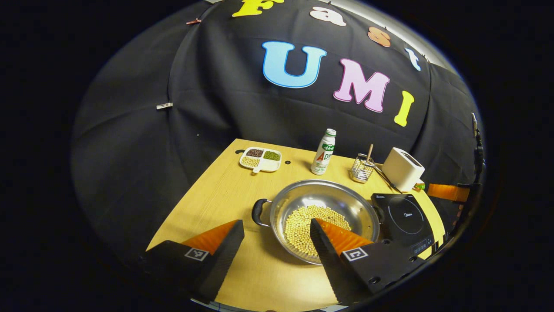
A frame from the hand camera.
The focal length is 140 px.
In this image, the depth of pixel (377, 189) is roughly 19.0 in.
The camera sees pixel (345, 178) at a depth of 21.4 in.
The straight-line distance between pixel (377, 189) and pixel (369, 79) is 27.0 in.
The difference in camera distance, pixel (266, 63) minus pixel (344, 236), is 18.0 in.
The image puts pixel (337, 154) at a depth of 32.4 in.
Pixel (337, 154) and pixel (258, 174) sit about 22.2 in from each other.
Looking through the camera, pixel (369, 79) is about 22.2 in away.
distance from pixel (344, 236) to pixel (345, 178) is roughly 19.9 in
